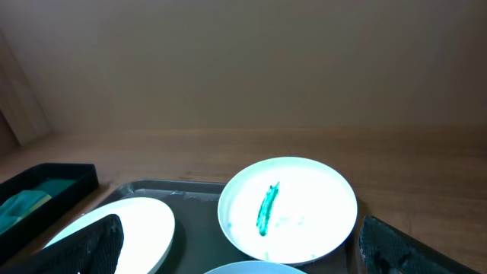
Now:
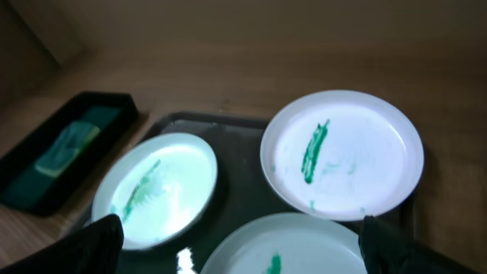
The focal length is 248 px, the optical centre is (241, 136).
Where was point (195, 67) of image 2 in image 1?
[162, 145]
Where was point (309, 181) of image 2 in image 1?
[263, 234]
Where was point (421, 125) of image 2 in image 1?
[355, 184]
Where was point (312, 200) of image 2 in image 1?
[266, 250]
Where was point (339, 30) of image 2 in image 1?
[286, 118]
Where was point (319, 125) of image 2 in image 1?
[271, 186]
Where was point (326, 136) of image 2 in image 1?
[277, 195]
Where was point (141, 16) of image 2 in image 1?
[116, 102]
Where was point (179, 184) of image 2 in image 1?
[132, 247]
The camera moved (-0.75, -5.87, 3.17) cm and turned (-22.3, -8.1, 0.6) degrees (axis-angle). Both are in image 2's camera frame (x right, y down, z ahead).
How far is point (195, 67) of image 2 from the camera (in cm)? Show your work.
In image 1: (162, 145)
Lens distortion: small
With the camera's turn undone = (162, 145) rotated by (22.3, 8.1, -0.6) degrees = (195, 47)
Disparity in y = 47 - 67 = -20 px
Pixels from centre = 47 - 136 = -89 px
Depth = (focal length * move down - pixels from centre * move ahead) / disparity = (248 * (-5.87) - (-89) * 3.17) / (-20) = (-1455.76 - (-282.13)) / (-20) = -1173.63 / (-20) = 58.7 cm
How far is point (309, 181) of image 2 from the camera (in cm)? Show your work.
In image 1: (263, 234)
Lens distortion: small
With the camera's turn undone = (263, 234) rotated by (22.3, 8.1, -0.6) degrees = (297, 133)
Disparity in y = 133 - 181 = -48 px
Pixels from centre = 133 - 136 = -3 px
Depth = (focal length * move down - pixels from centre * move ahead) / disparity = (248 * (-5.87) - (-3) * 3.17) / (-48) = (-1455.76 - (-9.51)) / (-48) = -1446.25 / (-48) = 30.1 cm
